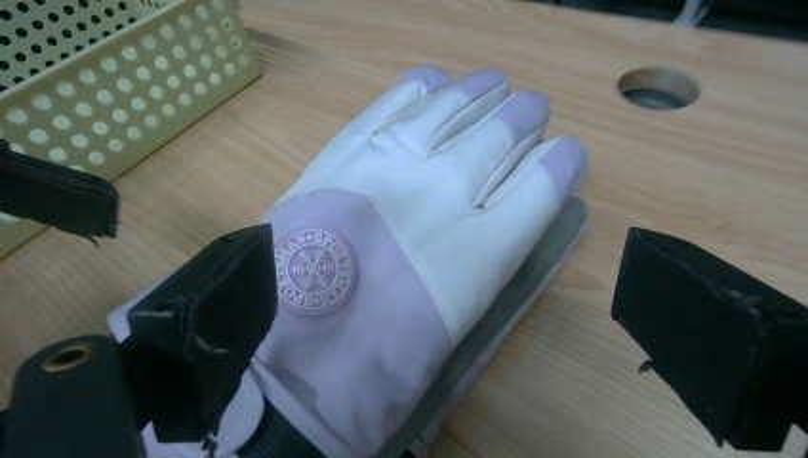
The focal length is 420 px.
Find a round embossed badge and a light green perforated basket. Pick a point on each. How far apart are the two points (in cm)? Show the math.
Round embossed badge: at (315, 262), depth ≈ 13.8 cm
Light green perforated basket: at (119, 67), depth ≈ 27.3 cm
Difference across the image ≈ 19.8 cm
Depth difference = 27.3 - 13.8 = 13.5 cm
Total distance = √(difference across the image² + depth difference²) = √(19.8² + 13.5²) = 24.0 cm
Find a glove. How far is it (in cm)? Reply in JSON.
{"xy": [414, 214], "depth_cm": 15.0}
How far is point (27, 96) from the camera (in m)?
0.24
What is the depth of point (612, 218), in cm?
22.0
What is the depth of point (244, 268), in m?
0.08
